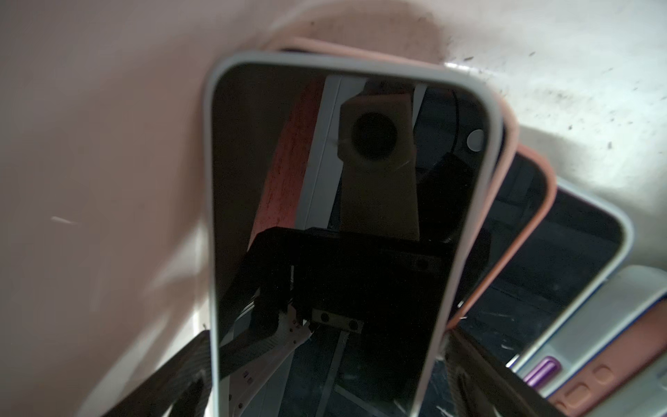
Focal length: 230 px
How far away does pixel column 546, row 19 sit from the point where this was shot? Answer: 0.064 meters
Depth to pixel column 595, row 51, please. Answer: 0.071 meters
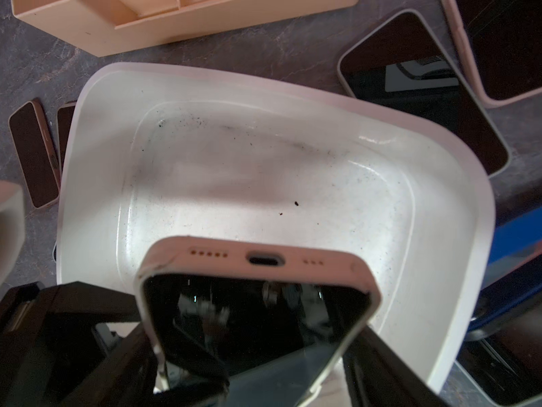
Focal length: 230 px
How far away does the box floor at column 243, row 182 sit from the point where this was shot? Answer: 0.258 meters
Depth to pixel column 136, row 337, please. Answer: 0.072 meters
